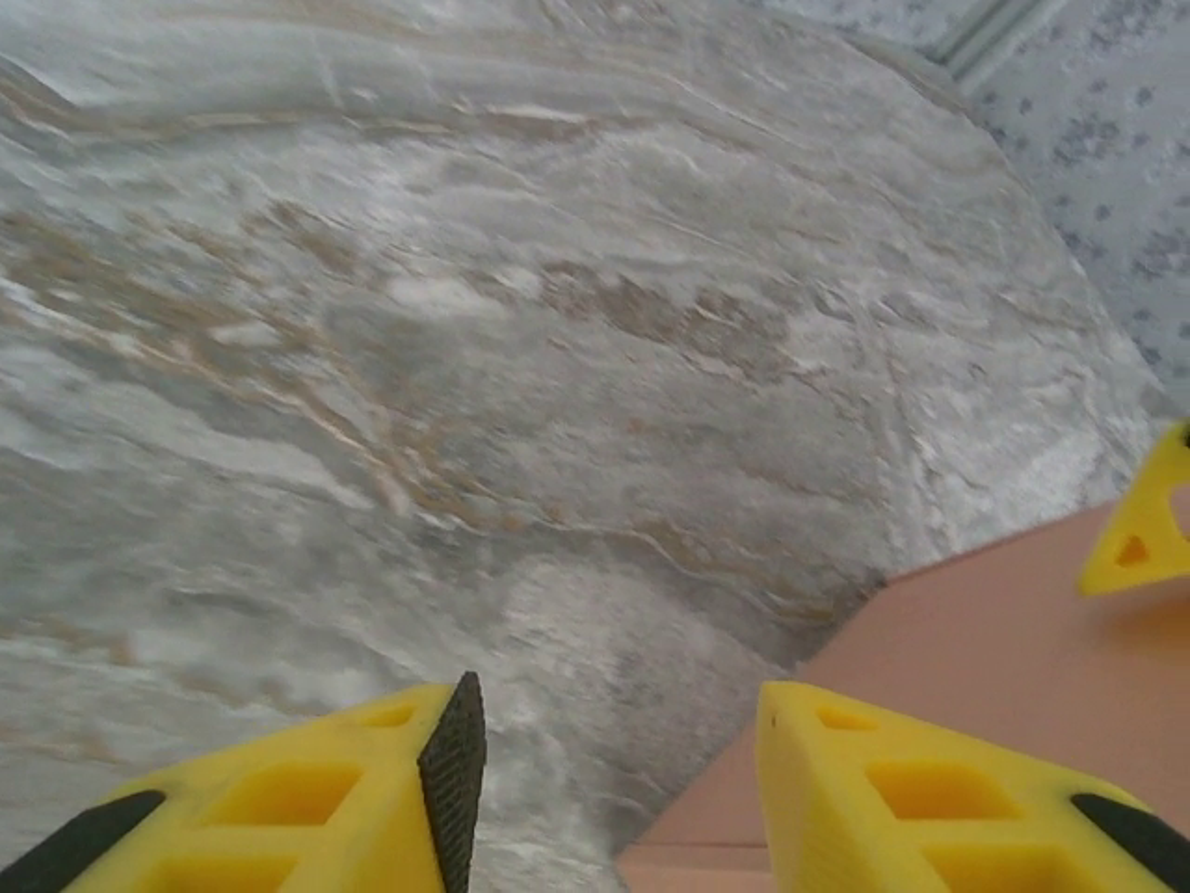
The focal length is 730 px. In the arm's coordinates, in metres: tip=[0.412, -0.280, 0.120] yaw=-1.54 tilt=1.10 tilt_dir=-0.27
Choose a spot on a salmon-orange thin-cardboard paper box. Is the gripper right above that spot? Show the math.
Salmon-orange thin-cardboard paper box: at (986, 646)
Spot straight below the gripper: (402, 805)
Gap right in the image: about 0.114 m
Gap up in the image: about 0.033 m
Image right, in the arm's axes = (cos(yaw), sin(yaw)) = (cos(-1.54), sin(-1.54)) = (0.031, -1.000)
Image up, in the arm's axes = (-sin(yaw), cos(yaw)) = (1.000, 0.031)
Move = gap right * image right + gap up * image up = 0.114 * (0.031, -1.000) + 0.033 * (1.000, 0.031) = (0.037, -0.113) m
New position = tip + move = (0.412, -0.280) + (0.037, -0.113) = (0.449, -0.393) m
Length of the move = sqrt(0.037^2 + (-0.113)^2) = 0.119 m
Lined up (within 0.02 m)? 0.119 >= 0.02, so no
